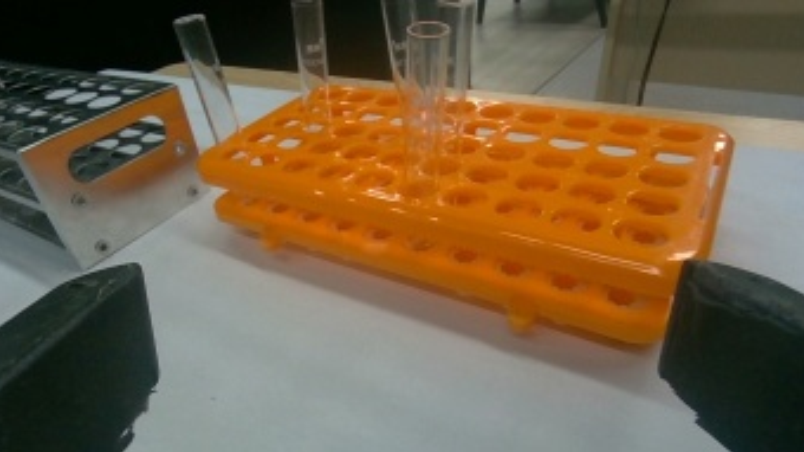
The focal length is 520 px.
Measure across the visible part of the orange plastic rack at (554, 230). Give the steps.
Actual span: about 23.2 cm
Edges: (206, 182), (712, 238)
Apparent span = sqrt((712 - 206)^2 + (238 - 182)^2) = 509 px
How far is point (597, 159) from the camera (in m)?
0.228
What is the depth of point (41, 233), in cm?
29.9
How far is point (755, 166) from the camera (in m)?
0.300
